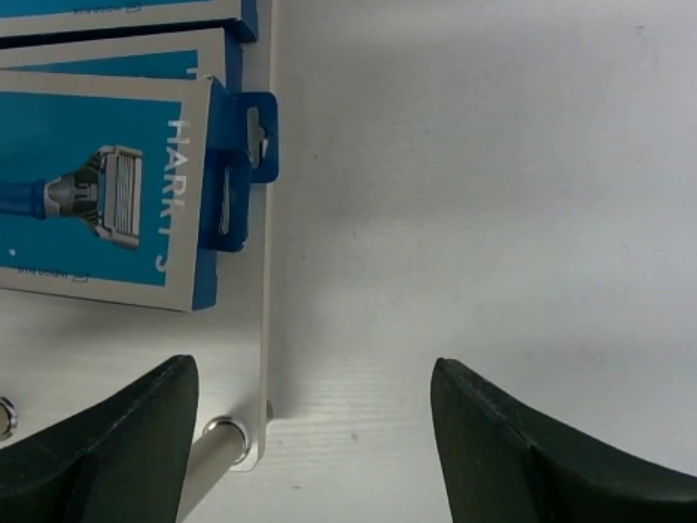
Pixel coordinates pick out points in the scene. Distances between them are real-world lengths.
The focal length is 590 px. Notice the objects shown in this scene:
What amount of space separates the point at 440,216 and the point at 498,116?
2.93 inches

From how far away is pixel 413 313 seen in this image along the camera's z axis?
1.319ft

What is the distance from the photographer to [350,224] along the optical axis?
15.95 inches

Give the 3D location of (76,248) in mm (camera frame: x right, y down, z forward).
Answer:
(-137, -7, 287)

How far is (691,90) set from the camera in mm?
381

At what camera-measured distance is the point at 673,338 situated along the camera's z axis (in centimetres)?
38.5

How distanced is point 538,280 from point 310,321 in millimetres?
155

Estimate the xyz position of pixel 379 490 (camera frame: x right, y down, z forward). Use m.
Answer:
(0.021, 0.162, 0.408)

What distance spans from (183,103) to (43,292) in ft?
0.39

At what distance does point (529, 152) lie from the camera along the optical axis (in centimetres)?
39.2

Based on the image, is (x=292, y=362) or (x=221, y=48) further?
(x=292, y=362)

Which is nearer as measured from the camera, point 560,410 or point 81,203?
point 81,203

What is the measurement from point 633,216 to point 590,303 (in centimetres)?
6.1

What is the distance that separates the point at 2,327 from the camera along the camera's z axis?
0.37 m

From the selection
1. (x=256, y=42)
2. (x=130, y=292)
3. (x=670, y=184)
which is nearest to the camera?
(x=130, y=292)

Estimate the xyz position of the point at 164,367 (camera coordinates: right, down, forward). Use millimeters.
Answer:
(-43, 24, 132)

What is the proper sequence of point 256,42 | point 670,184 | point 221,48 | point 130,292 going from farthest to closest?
1. point 670,184
2. point 256,42
3. point 221,48
4. point 130,292

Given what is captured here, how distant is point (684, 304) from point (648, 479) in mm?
360

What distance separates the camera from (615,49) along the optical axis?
0.39m

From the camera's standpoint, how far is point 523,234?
0.39 meters

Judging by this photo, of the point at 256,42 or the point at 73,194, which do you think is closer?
the point at 73,194

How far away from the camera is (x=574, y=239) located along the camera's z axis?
390 mm

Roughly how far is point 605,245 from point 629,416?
113mm
